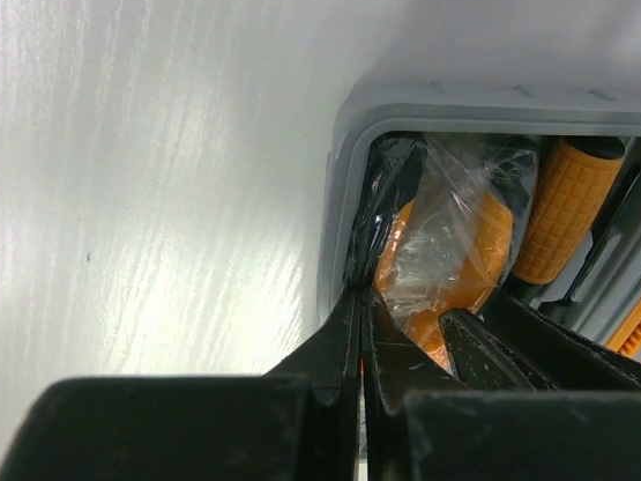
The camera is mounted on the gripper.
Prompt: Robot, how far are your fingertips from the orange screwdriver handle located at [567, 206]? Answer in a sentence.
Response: The orange screwdriver handle located at [567, 206] is 7.0 cm away.

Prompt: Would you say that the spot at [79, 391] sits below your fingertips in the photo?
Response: Yes.

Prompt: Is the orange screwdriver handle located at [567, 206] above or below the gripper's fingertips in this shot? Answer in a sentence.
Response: In the shot, the orange screwdriver handle located at [567, 206] is above the gripper's fingertips.

